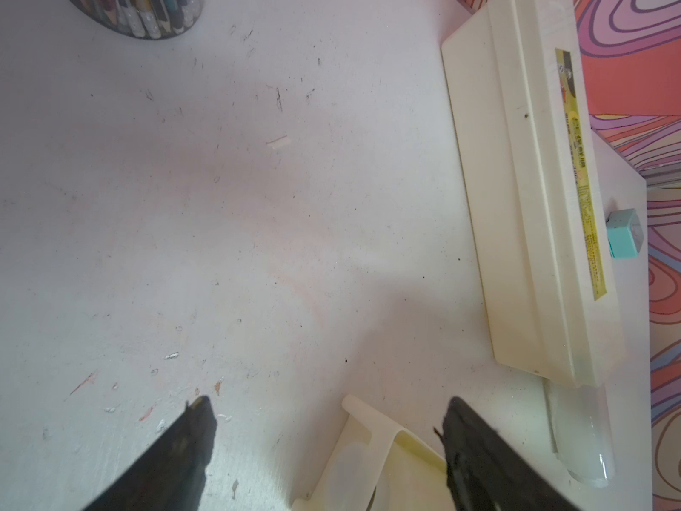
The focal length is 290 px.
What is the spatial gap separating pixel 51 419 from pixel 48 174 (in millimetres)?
119

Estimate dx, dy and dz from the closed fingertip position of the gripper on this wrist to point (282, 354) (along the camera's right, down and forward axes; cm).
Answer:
(-3.6, 1.8, 10.8)

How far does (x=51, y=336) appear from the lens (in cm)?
13.9

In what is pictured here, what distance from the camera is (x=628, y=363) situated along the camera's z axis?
531 mm

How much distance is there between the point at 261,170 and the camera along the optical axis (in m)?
0.202

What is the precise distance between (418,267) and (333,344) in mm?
110

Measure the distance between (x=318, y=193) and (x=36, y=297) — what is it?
176 millimetres

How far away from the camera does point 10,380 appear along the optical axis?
131mm

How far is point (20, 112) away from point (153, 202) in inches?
2.80

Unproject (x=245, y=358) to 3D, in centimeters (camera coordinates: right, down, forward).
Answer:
(-6.5, 6.5, 19.0)

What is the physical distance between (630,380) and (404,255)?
553mm

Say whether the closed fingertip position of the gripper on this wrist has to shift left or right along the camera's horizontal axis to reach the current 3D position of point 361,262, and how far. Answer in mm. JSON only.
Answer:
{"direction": "right", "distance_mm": 22}

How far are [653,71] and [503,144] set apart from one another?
381 millimetres

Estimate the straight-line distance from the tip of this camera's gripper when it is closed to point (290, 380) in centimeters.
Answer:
12.0

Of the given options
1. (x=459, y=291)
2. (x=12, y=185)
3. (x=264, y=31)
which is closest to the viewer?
(x=12, y=185)

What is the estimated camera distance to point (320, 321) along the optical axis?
220mm

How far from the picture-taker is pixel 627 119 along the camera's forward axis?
0.536 m

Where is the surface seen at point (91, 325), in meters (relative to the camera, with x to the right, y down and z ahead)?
(-0.136, 0.036, 0.148)

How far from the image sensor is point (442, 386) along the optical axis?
28.6 cm

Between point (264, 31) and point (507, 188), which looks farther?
point (507, 188)

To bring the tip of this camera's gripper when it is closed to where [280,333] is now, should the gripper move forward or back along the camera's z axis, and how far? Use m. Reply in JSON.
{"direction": "forward", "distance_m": 0.108}

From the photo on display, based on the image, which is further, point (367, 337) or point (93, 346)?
point (367, 337)

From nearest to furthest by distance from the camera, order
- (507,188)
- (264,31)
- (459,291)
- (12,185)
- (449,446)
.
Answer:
(449,446) → (12,185) → (264,31) → (507,188) → (459,291)

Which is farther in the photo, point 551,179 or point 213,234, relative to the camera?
point 551,179

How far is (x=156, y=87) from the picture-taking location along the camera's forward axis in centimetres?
16.9

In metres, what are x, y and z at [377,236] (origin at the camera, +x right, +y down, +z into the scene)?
(0.032, -0.015, 0.254)

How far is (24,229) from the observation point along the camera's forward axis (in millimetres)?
136
